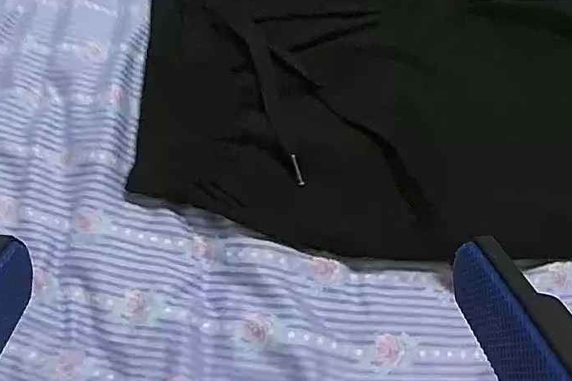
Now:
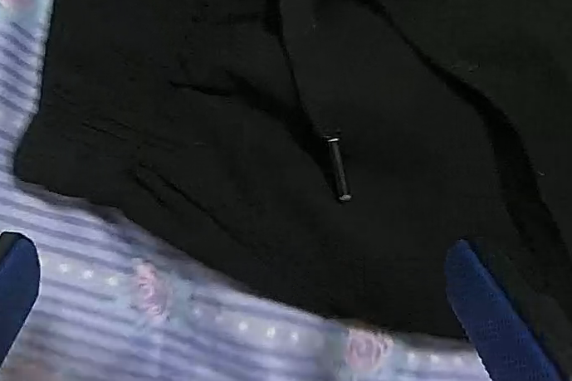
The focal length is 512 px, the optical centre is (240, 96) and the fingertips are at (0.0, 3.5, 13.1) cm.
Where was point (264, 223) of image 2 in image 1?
[263, 202]
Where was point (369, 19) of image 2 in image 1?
[312, 101]
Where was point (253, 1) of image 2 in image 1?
[251, 97]
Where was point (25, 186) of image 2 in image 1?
[131, 197]
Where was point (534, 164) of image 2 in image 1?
[410, 166]
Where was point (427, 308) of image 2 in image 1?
[362, 244]
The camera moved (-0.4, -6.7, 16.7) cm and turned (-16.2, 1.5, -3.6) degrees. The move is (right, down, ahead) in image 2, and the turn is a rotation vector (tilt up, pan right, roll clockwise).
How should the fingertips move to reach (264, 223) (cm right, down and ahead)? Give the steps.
In image 1: (263, 202)
Lens distortion: small
With the camera's turn undone = (263, 202) rotated by (16.2, -1.5, 3.6) degrees = (247, 57)
Parallax in y = 57 - 223 = -166 px
Pixels from centre = 57 - 96 = -39 px
Depth = (focal length × move down - pixels from centre × move ahead) / parallax = (512 × (-6.7) - (-39) × 16.7) / (-166) = (-3430.4 - (-651.3)) / (-166) = -2779.1 / (-166) = 16.7 cm
Right of the camera = (x - centre x) × depth / focal length = (264 - 240) × 16.7 / 512 = 0.8 cm
Down from the camera = (y - centre y) × depth / focal length = (223 - 96) × 16.7 / 512 = 4.1 cm
Offset = (right, down, depth) - fingertips = (0.8, 4.1, 16.7) - (0.0, 3.5, 13.1) = (0.8, 0.6, 3.6) cm
Would the fingertips close on that exact spot? no
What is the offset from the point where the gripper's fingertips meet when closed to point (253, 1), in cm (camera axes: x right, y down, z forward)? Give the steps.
In image 1: (251, 97)
Lens distortion: small
With the camera's turn undone = (251, 97) rotated by (16.2, -1.5, 3.6) degrees = (242, -51)
Parallax in y = -51 - 1 = -52 px
Pixels from centre = -51 - 96 = -147 px
Depth = (focal length × move down - pixels from centre × move ahead) / parallax = (512 × (-6.7) - (-147) × 16.7) / (-52) = (-3430.4 - (-2454.9)) / (-52) = -975.5 / (-52) = 18.8 cm
Right of the camera = (x - centre x) × depth / focal length = (253 - 240) × 18.8 / 512 = 0.5 cm
Down from the camera = (y - centre y) × depth / focal length = (1 - 96) × 18.8 / 512 = -3.5 cm
Offset = (right, down, depth) - fingertips = (0.5, -3.5, 18.8) - (0.0, 3.5, 13.1) = (0.5, -7.0, 5.7) cm
Would the fingertips close on that exact spot? no
